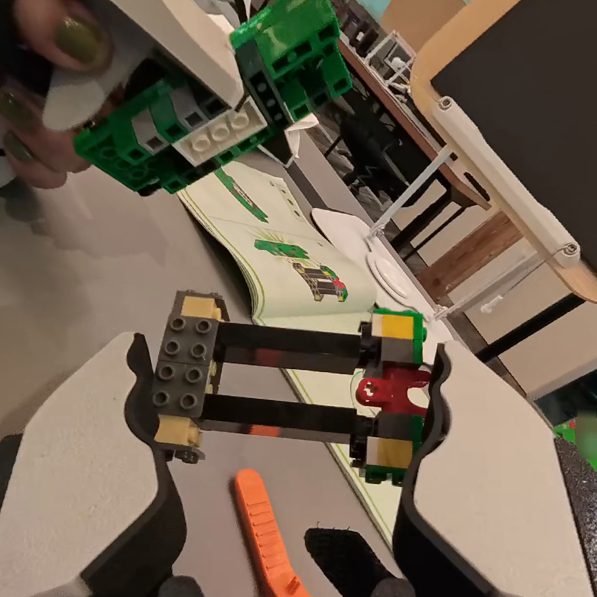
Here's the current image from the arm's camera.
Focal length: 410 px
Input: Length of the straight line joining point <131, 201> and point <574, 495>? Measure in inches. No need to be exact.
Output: It comes to 11 inches.
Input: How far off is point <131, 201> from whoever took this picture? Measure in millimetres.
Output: 278 millimetres from the camera.
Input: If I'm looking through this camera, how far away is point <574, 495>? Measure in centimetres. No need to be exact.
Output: Estimated at 7 centimetres.
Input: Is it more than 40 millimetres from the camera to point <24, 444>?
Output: Yes
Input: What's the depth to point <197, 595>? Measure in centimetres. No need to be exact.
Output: I'd estimate 5 centimetres.
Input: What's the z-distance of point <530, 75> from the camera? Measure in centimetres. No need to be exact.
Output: Around 45 centimetres.
